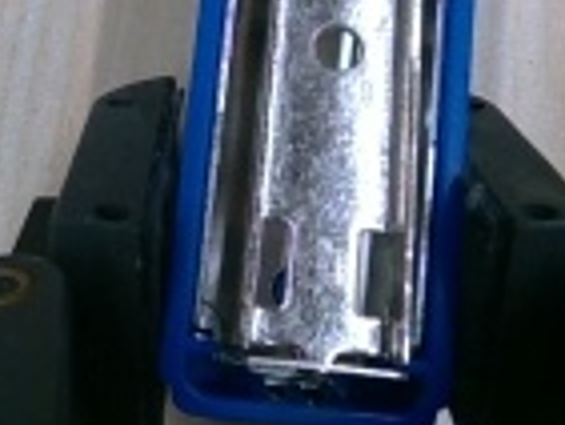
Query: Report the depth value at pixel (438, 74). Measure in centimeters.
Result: 8.4 cm.
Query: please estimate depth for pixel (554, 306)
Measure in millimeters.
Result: Roughly 77 mm.
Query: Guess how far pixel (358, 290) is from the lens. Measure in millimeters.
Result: About 83 mm from the camera.
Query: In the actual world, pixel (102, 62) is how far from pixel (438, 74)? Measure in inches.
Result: It's about 1.9 in.
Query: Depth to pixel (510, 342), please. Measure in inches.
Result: 3.1 in from the camera.
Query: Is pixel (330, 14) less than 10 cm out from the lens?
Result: yes
